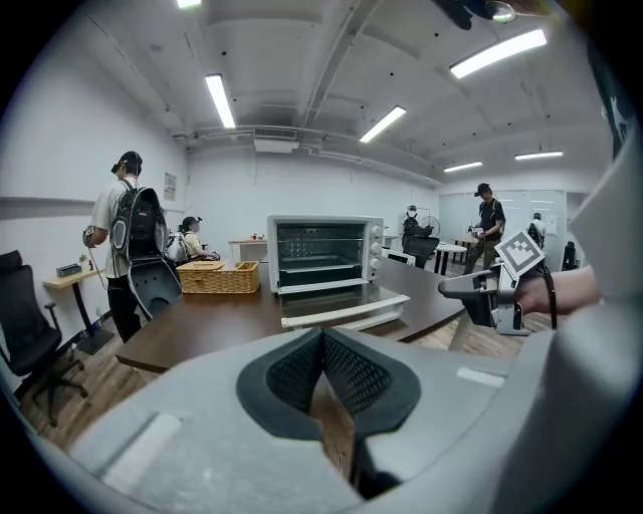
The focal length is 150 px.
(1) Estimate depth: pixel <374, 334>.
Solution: It's about 30.6 cm away.
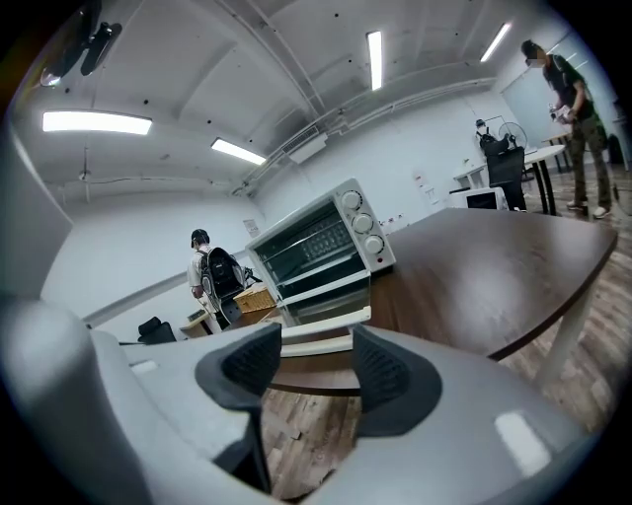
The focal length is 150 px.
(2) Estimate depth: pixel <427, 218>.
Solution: It's about 69.4 cm away.
